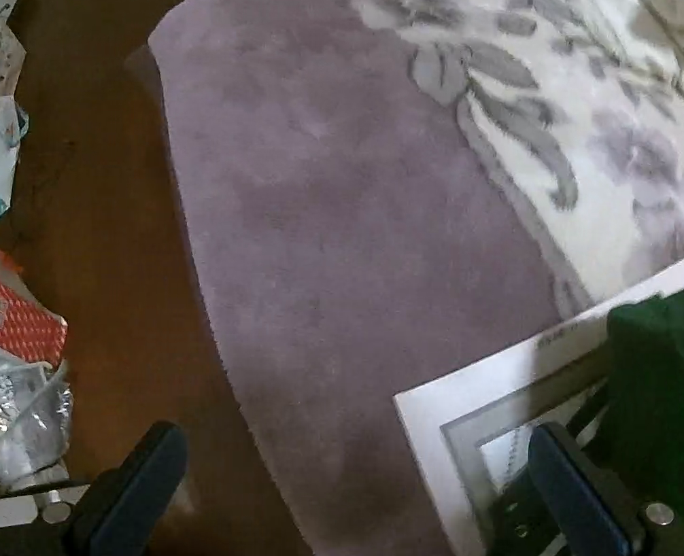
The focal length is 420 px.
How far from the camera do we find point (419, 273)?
0.970 ft

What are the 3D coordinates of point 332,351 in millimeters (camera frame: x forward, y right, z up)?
(276, -6, -49)

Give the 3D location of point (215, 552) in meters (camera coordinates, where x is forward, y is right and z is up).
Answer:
(0.665, -0.252, -0.532)

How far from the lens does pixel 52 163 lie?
917 millimetres

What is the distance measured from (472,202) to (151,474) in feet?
0.96

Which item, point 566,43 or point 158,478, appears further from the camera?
point 566,43

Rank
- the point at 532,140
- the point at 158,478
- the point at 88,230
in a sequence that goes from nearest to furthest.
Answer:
the point at 158,478 < the point at 532,140 < the point at 88,230

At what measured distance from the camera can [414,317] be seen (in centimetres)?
28.5

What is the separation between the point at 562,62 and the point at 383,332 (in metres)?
0.39

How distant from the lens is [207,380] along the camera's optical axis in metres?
0.77

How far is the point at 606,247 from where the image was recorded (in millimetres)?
308

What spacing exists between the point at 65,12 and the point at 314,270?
177.6cm

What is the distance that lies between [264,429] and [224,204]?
17.0 centimetres

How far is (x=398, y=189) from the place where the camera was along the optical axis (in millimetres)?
320

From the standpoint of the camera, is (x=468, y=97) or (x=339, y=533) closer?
(x=339, y=533)

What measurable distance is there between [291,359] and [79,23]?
5.378 feet

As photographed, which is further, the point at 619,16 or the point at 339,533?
the point at 619,16

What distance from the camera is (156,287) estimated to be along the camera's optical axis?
81.5 cm

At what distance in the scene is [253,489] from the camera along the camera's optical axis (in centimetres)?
71.9

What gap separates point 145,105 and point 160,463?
111.2 centimetres

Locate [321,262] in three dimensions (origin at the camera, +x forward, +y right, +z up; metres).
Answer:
(0.297, -0.014, 0.011)

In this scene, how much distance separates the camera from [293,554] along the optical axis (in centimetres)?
67.9

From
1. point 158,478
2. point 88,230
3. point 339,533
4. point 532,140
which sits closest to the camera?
point 158,478
